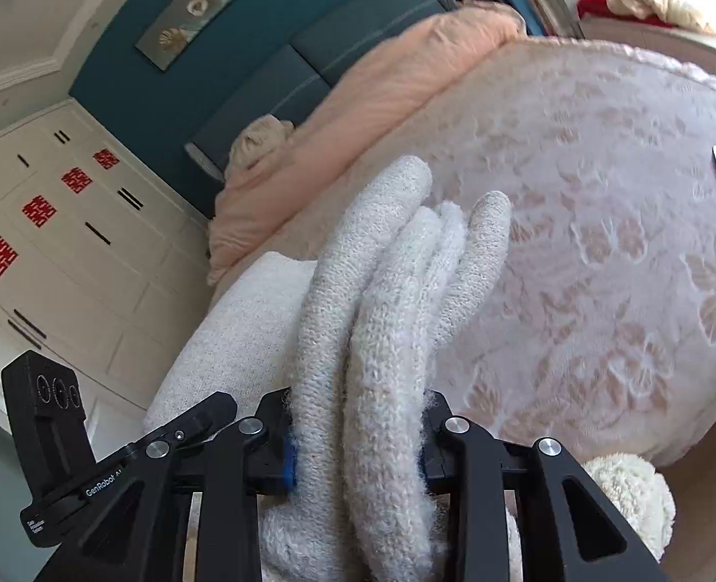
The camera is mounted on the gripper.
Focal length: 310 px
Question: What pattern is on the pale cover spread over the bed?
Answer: Flowers and leaves

Question: whats closer to the camera the surface at (262, 188) or the teal headboard at pixel (258, 71)
Answer: the surface at (262, 188)

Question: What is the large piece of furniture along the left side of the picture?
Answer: It is a white wardrobe or set of cabinets with dark handles.

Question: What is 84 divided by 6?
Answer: 84 divided by 6 is 14.

Question: What's the spatial distance between the teal headboard at pixel (258, 71) and the surface at (262, 188)? Report lengths in feet.
Answer: about 3.3 feet

Question: Would the surface at (181, 177) be more than 13 feet from the camera in this shot? Answer yes or no.
Answer: no

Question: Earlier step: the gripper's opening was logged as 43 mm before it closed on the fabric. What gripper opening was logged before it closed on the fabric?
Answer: The logged opening was 43 mm.

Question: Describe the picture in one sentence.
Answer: A black gripper holds a folded, pale knitted item beside a bed in a bedroom with white cabinets and a teal wall.

Question: Find the distance between the surface at (348, 34) and the camera. Report lengths in feet.
Answer: about 4.4 feet

